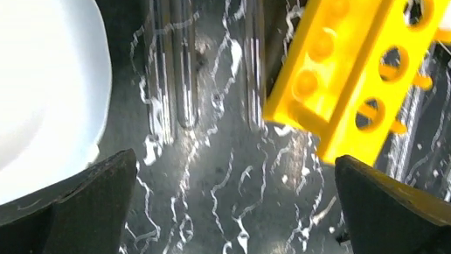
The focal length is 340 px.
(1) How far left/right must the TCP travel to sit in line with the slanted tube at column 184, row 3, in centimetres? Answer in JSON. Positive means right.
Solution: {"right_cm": -3.8}
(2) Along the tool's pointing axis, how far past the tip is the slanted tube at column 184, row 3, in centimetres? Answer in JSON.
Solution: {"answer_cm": 12.8}
